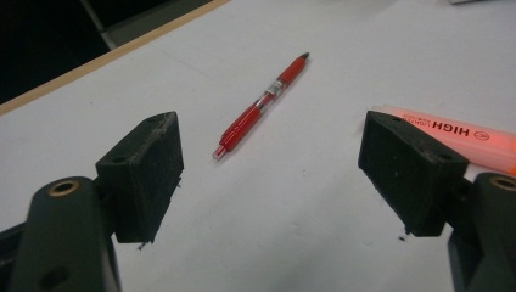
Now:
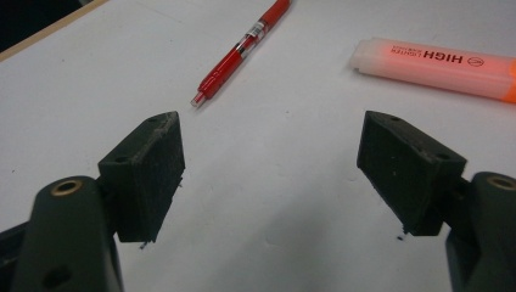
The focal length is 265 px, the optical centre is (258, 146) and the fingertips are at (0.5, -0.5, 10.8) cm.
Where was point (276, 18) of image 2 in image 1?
[293, 77]
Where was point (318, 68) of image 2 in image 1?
[332, 129]
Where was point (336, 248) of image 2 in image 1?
out of view
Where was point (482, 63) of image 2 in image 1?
[488, 138]
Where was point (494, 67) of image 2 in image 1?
[499, 142]
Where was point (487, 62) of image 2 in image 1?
[492, 137]
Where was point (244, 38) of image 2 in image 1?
[263, 95]
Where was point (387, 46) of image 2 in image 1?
[398, 114]
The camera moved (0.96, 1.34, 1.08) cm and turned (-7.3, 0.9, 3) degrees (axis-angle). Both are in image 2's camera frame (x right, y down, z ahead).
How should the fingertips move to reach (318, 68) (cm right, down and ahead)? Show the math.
Match in image 1: (332, 129)
Lens distortion: small
Without the rotation = (332, 129) rotated by (7.3, -0.9, -3) degrees = (327, 91)
Parallax in y = 91 - 68 = 23 px
Pixels from centre = 91 - 146 = -55 px
Depth = (focal length * move down - pixels from centre * move ahead) / parallax = (265 * 1.34 - (-55) * 1.08) / 23 = (355.1 - (-59.4)) / 23 = 414.5 / 23 = 18.0 cm
Right of the camera = (x - centre x) * depth / focal length = (318 - 258) * 18.0 / 265 = 4.1 cm
Down from the camera = (y - centre y) * depth / focal length = (68 - 146) * 18.0 / 265 = -5.3 cm
Offset = (right, down, depth) - fingertips = (4.1, -5.3, 18.0) - (0.5, -0.5, 10.8) = (3.6, -4.8, 7.2) cm
If I closed now, would that point be between the fingertips? no
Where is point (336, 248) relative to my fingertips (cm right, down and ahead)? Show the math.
Match in image 1: out of view, so can't triangulate
Estimated depth ≈ 11.7 cm
Right of the camera = (x - centre x) * depth / focal length = (336 - 258) * 11.7 / 265 = 3.4 cm
Down from the camera = (y - centre y) * depth / focal length = (248 - 146) * 11.7 / 265 = 4.5 cm
Offset = (right, down, depth) - fingertips = (3.4, 4.5, 11.7) - (0.5, -0.5, 10.8) = (2.9, 5.0, 0.9) cm
If I closed now, would that point be between the fingertips? no
